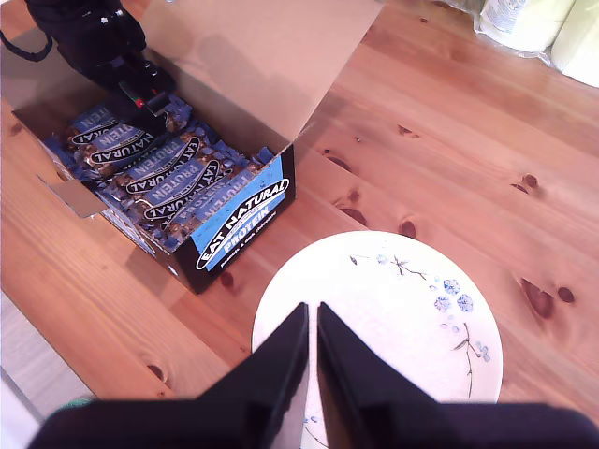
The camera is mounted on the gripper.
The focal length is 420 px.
| the carton box @ x=244, y=220 distance to camera | 37.4 cm |
| nearest to cam (the snackbars @ x=160, y=179|the spot at x=111, y=210) | the spot at x=111, y=210 |
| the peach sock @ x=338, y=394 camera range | not in this picture |
| the spot at x=169, y=112 z distance from camera | 47.0 cm |
| plate position in the image | x=374, y=282 |
